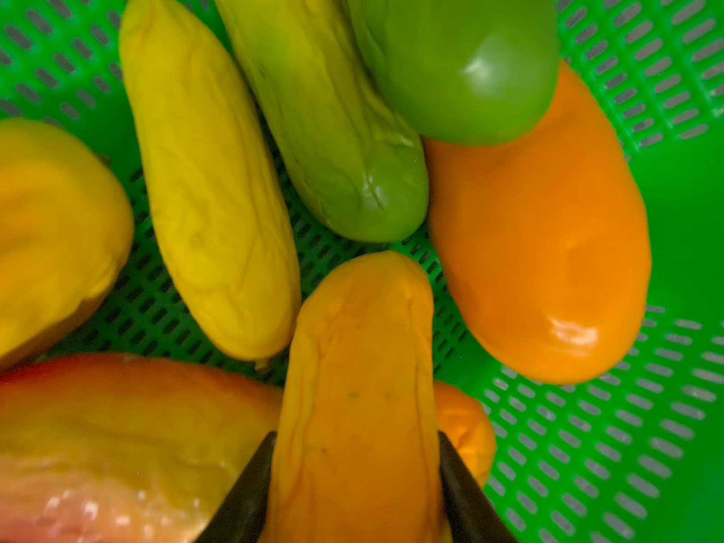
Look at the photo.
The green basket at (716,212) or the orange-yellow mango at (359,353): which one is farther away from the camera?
I think the green basket.

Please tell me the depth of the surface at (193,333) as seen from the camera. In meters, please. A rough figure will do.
Around 0.13 meters.

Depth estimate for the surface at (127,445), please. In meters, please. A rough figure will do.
0.08 meters or so.

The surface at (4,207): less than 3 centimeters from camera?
No

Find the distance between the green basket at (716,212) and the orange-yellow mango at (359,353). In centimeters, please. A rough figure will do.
It comes to 16 centimeters.

